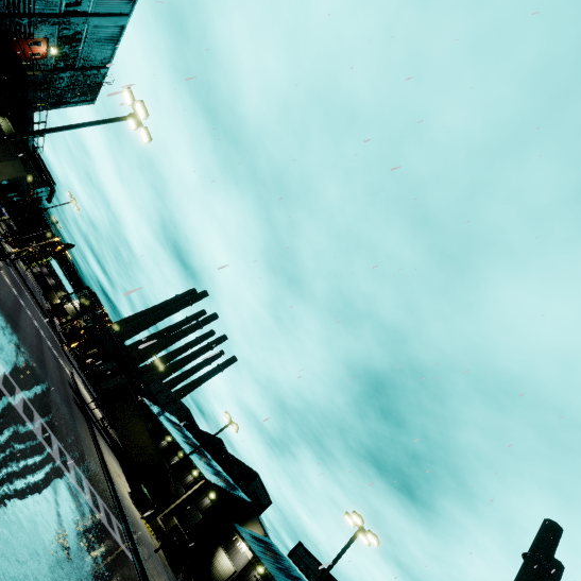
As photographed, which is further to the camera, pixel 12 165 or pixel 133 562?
pixel 12 165

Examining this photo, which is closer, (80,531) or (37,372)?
(80,531)

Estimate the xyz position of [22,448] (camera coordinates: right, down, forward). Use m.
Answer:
(-9.00, 5.38, 11.67)

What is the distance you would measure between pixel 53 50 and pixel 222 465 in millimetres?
41941

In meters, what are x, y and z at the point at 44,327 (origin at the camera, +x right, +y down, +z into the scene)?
(-34.82, 5.48, 49.60)

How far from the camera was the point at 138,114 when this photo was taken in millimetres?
17093

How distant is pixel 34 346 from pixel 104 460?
442 inches

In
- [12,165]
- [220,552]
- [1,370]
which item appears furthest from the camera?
[220,552]

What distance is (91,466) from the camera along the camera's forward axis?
2129 centimetres

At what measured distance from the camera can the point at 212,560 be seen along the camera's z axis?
1282 inches

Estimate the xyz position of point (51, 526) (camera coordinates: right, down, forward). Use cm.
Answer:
(-697, 693, 999)

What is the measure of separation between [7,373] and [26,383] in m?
2.50

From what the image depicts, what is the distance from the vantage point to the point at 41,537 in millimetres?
8955

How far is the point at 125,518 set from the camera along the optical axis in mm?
19945

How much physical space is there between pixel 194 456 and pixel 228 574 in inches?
470

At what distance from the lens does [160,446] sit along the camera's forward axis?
48139 mm

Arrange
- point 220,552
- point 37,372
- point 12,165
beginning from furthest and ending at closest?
point 220,552 > point 37,372 > point 12,165

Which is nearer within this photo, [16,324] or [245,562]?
[16,324]

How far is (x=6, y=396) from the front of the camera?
1351cm

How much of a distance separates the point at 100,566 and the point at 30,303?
51.9m

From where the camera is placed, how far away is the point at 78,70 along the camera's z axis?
29390 millimetres

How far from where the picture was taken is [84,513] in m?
13.8

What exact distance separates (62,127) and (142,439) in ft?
101
